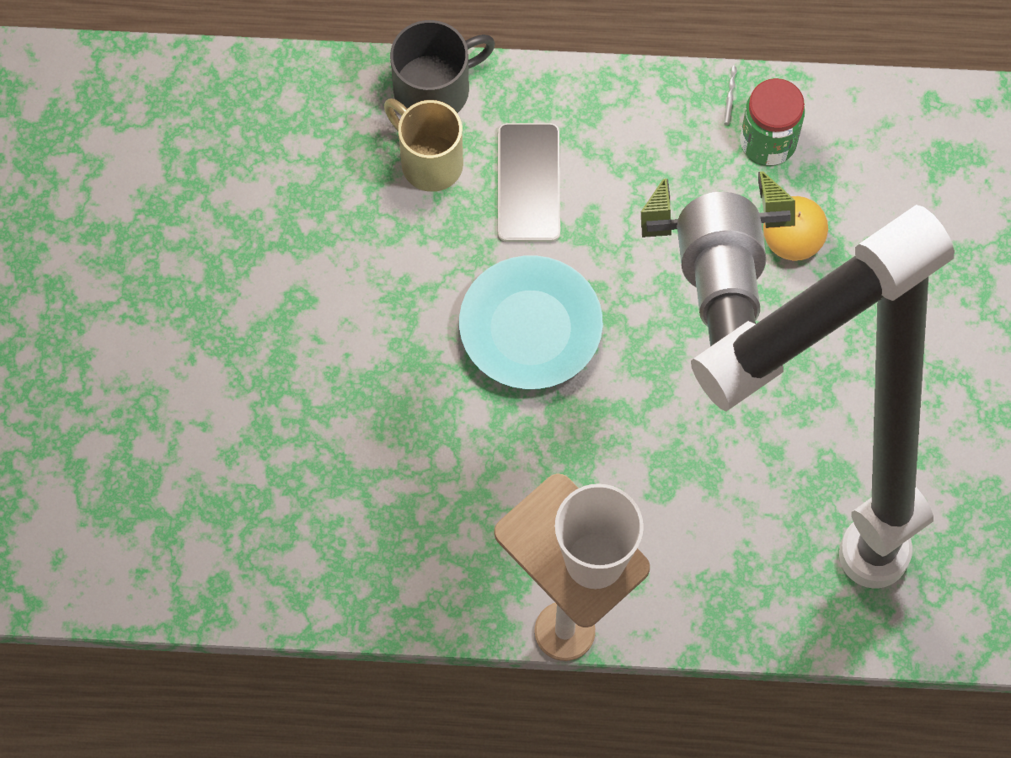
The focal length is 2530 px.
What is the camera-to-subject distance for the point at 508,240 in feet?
9.206

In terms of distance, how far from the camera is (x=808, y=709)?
329.2cm

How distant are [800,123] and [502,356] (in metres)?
0.415

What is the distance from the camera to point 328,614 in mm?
2664

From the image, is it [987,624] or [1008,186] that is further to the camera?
[1008,186]

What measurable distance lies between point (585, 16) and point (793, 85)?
3.014 feet

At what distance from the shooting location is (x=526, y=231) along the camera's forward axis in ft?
9.206

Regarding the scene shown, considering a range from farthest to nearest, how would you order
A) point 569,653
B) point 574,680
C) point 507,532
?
point 574,680, point 569,653, point 507,532

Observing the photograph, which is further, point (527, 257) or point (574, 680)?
point (574, 680)

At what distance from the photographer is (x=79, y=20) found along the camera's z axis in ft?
11.940

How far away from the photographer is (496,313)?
9.110ft

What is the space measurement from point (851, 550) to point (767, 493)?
11.5cm

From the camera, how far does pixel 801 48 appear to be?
3.623m

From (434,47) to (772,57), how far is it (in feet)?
2.906

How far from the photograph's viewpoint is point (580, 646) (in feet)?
8.674

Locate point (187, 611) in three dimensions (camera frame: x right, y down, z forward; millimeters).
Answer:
(-334, 245, 2665)

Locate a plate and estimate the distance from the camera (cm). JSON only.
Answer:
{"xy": [531, 322], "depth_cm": 277.3}

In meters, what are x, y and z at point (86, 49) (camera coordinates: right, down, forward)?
(-0.478, -0.376, 2.893)

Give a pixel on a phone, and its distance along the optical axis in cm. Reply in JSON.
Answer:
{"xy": [528, 183], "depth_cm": 282.6}
